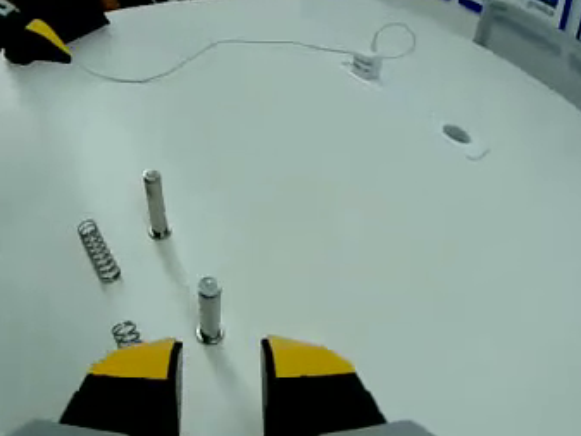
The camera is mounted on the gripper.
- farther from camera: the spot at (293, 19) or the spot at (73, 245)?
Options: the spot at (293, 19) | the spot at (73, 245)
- the spot at (293, 19)
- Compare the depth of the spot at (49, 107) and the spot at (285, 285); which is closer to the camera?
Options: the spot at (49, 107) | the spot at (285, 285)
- the spot at (285, 285)
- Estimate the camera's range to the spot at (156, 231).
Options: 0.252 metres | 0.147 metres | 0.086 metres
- 0.252 metres
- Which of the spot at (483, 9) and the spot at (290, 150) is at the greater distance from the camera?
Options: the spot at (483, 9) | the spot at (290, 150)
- the spot at (483, 9)
